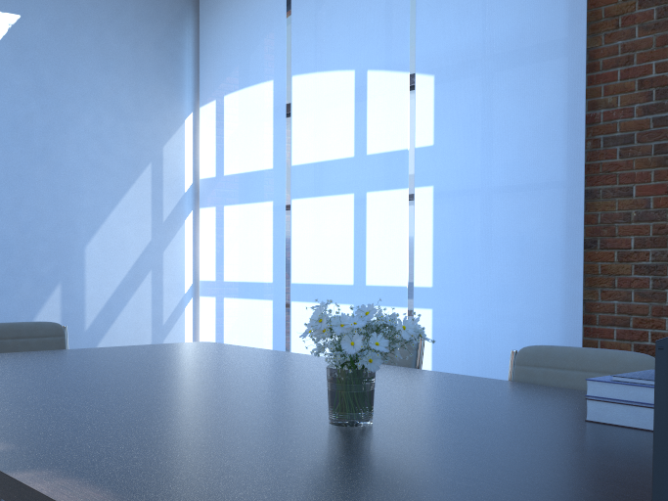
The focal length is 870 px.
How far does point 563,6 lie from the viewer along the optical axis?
4.70 metres

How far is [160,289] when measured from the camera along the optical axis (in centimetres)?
728

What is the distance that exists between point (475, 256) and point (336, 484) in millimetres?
3722

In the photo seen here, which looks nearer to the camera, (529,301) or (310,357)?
(310,357)

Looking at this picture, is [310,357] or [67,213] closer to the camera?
[310,357]

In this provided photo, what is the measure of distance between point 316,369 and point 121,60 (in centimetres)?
466

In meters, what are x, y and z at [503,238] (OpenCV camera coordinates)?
(0.95, -0.07, 4.96)

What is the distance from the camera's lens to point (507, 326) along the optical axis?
4929 mm

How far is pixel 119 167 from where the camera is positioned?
705cm

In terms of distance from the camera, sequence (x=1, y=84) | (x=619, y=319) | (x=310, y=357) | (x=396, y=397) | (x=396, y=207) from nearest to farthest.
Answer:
(x=396, y=397)
(x=310, y=357)
(x=619, y=319)
(x=396, y=207)
(x=1, y=84)

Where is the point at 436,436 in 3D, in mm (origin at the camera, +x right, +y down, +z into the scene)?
(231, 419, 1944)

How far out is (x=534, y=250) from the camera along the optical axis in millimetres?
4803

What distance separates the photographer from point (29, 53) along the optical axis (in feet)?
21.6

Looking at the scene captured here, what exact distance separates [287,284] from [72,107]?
7.41 ft

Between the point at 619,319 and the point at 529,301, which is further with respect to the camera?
the point at 529,301

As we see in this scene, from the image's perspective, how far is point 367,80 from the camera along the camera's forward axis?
585 centimetres

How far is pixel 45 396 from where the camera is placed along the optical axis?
2.47 meters

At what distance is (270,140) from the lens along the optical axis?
6.66 metres

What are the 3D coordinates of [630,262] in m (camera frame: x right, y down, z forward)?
(1.49, 0.06, 4.45)

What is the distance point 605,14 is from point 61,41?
415 cm

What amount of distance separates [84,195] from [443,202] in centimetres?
306

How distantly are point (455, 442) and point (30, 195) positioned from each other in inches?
213

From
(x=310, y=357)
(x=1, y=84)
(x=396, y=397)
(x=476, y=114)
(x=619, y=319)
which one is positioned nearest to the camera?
(x=396, y=397)
